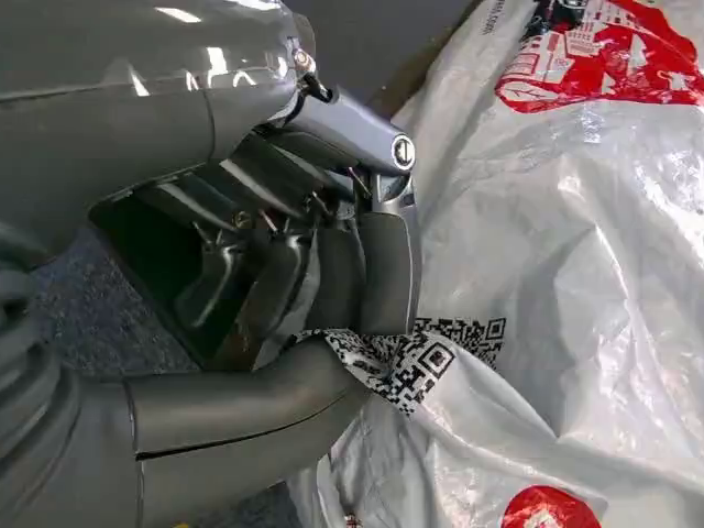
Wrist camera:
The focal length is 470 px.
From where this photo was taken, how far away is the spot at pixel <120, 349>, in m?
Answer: 0.855 meters
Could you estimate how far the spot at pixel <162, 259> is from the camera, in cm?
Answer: 20.8 centimeters
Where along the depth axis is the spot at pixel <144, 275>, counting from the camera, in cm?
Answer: 20.5 centimeters
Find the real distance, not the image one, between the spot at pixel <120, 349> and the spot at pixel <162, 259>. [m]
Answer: 0.740 meters
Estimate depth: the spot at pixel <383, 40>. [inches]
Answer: 10.0 inches
